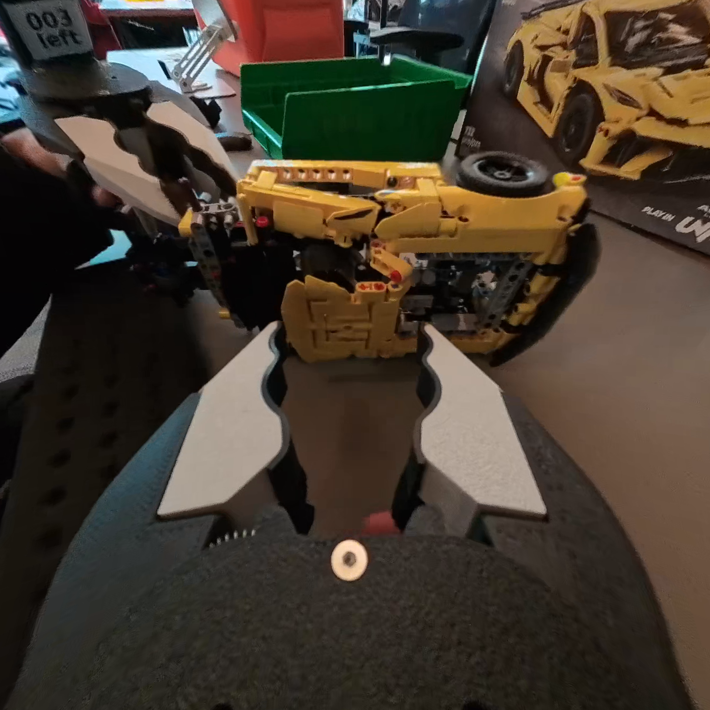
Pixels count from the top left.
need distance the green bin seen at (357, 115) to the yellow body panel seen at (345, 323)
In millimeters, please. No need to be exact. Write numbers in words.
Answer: Three hundred sixty-two millimetres.
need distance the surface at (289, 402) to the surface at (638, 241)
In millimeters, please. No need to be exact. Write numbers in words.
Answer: Four hundred thirty-seven millimetres.
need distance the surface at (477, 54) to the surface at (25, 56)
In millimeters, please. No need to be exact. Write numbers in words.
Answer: One thousand twenty-three millimetres.
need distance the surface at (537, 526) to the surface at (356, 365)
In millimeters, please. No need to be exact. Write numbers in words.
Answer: One hundred seventy-six millimetres.
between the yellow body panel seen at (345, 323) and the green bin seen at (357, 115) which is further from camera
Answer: The green bin.
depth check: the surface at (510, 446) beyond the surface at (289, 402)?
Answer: Nope.
